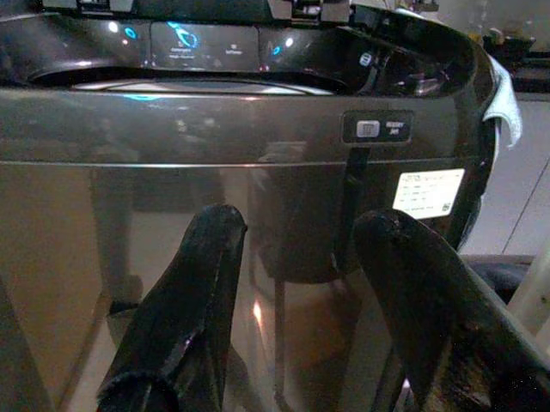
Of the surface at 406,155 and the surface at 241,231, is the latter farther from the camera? No
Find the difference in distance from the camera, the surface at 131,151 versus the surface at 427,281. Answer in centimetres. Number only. 17.0
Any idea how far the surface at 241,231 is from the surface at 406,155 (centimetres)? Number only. 22.4
